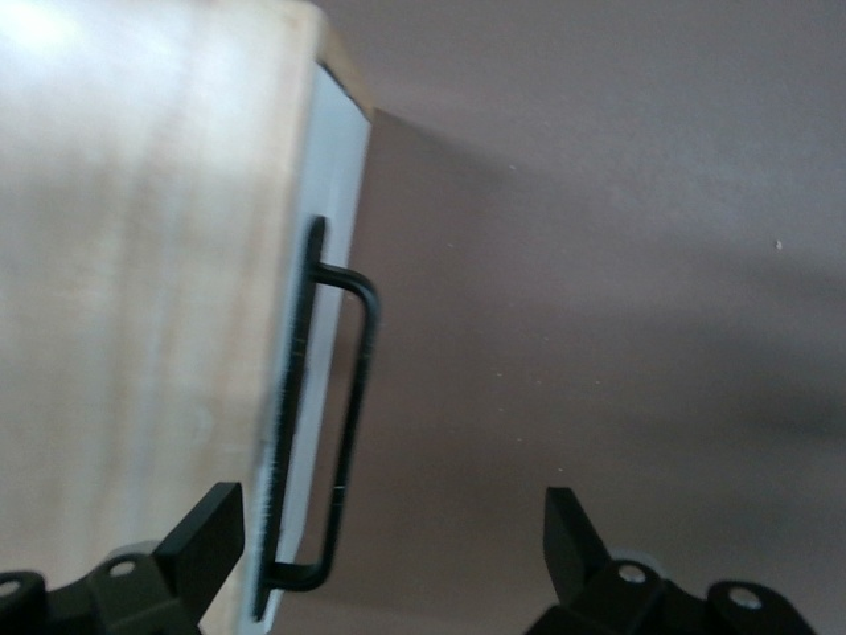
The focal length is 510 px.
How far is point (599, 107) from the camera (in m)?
0.354
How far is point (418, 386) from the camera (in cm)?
40.2
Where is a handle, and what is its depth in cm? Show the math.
Position in the image: (288, 576)
Edges: (291, 590), (344, 269)
Span in pixels = sqrt((344 - 291)^2 + (590 - 269)^2) = 325 px
Real span: about 14.6 cm
Distance = focal length * real span / span in pixels = 510 * 14.6 / 325 = 22.9 cm
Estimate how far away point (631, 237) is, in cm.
37.6
